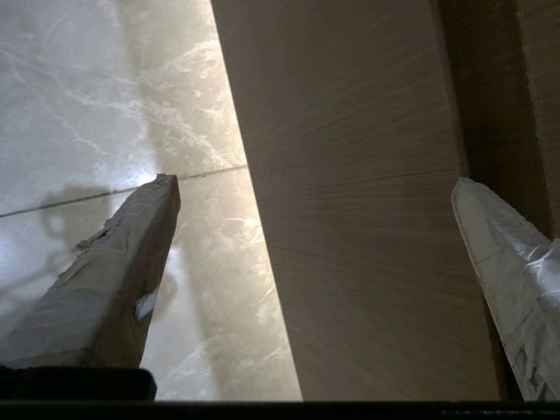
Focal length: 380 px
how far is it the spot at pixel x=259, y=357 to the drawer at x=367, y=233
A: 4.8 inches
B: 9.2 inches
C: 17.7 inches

C: 17.7 inches

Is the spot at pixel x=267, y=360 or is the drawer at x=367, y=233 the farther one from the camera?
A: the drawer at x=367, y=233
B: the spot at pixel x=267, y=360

B: the spot at pixel x=267, y=360

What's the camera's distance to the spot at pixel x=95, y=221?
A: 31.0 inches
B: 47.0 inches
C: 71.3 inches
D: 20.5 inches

D: 20.5 inches

